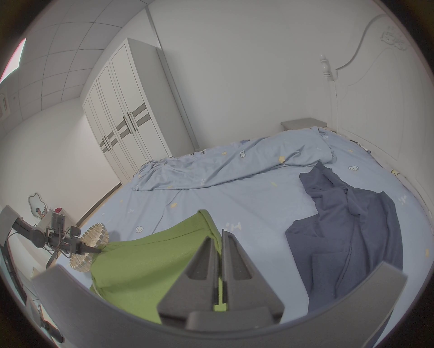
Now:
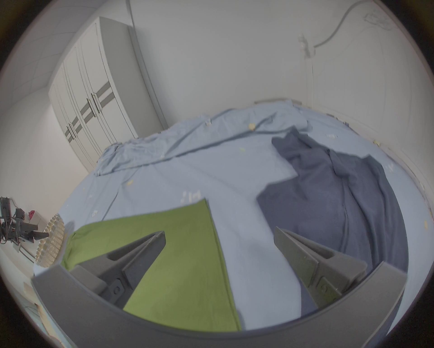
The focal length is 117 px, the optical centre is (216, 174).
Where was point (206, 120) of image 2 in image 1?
[240, 151]
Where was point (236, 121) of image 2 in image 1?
[268, 154]
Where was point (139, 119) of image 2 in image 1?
[173, 139]
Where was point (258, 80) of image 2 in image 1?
[284, 101]
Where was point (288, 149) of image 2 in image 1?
[313, 188]
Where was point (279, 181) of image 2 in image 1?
[303, 218]
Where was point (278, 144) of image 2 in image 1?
[304, 180]
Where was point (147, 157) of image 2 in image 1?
[187, 182]
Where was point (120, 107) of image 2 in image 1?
[156, 128]
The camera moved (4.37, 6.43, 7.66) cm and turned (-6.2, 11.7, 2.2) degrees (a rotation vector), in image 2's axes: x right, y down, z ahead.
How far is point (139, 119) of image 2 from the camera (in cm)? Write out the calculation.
In image 1: (173, 139)
Lens distortion: too large to triangulate
Depth ≈ 101.6 cm
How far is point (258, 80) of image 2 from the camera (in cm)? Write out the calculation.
In image 1: (284, 101)
Lens distortion: too large to triangulate
Depth ≈ 104.2 cm
